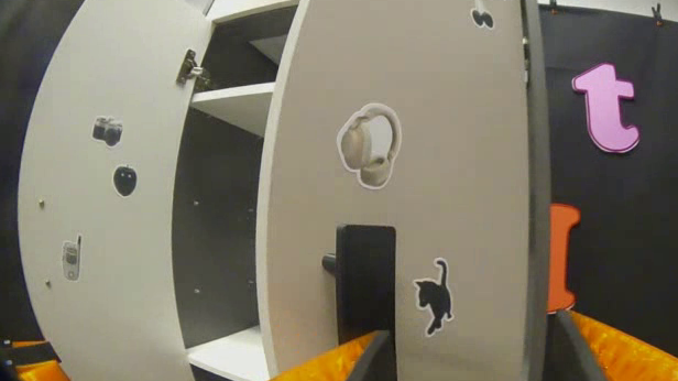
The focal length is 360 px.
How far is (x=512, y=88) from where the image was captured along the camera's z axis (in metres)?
0.319

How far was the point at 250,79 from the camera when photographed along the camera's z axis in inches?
26.72

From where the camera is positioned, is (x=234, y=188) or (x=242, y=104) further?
(x=234, y=188)

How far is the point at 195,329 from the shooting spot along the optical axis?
1.874 ft

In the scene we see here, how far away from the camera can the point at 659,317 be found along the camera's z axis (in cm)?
56.4

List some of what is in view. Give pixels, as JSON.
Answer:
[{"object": "black rectangular handle", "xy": [367, 281]}]

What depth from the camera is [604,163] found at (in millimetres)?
700

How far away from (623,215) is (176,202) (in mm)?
975

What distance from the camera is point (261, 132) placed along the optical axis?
2.406ft

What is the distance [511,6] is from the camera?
0.333 m

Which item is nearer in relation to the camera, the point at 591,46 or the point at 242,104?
the point at 242,104

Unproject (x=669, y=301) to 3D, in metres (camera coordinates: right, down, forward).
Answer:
(0.800, 0.352, 0.557)

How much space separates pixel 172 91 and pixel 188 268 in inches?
12.59

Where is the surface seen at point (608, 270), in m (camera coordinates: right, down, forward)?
(0.647, 0.243, 0.665)

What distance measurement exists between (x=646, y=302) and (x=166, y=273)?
105.1 centimetres

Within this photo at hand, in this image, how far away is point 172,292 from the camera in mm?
516

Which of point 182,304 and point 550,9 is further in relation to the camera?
point 550,9

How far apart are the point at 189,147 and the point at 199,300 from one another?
0.983 ft
